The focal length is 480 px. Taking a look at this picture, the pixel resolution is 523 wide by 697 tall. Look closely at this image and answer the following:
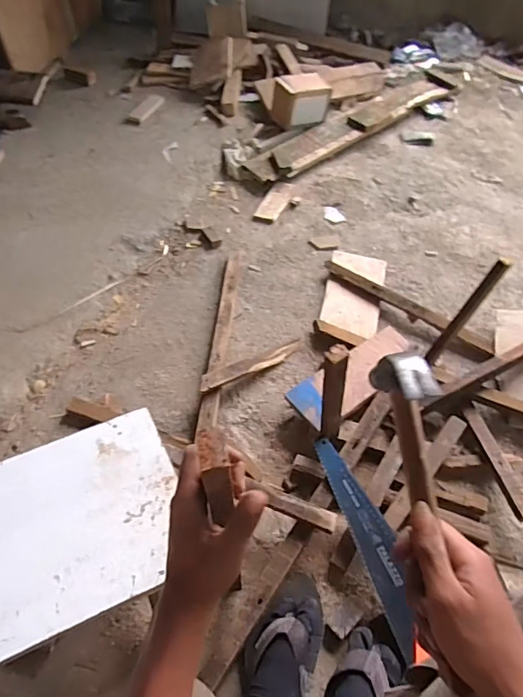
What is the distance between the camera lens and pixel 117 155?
4.767 ft

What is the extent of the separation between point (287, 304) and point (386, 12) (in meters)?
1.53

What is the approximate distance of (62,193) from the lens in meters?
1.32

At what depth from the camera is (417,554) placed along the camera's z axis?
34.8cm

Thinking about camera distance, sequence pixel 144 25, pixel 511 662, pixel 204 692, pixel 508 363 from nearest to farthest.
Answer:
pixel 511 662 < pixel 204 692 < pixel 508 363 < pixel 144 25

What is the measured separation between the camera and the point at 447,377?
1.00 m

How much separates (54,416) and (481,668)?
84.0 centimetres

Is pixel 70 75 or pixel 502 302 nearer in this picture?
pixel 502 302

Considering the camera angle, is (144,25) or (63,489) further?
(144,25)

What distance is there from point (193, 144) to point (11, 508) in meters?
1.22

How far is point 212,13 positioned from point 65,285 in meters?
1.33

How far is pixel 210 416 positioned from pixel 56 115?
1264 millimetres

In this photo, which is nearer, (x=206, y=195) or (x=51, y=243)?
(x=51, y=243)

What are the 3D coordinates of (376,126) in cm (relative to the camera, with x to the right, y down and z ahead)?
(36.5, -70.4, 152.8)

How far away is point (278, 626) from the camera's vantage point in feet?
2.18

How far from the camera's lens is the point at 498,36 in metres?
1.88

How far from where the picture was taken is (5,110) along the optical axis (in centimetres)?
154.2

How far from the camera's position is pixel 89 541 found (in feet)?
1.79

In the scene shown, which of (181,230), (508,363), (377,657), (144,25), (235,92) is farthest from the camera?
(144,25)

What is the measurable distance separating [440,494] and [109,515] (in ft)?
1.88

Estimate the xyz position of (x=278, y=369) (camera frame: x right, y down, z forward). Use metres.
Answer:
(0.036, 0.044, 1.018)

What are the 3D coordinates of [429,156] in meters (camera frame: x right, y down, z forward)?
(0.524, -0.600, 1.505)

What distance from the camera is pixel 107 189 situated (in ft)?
4.40
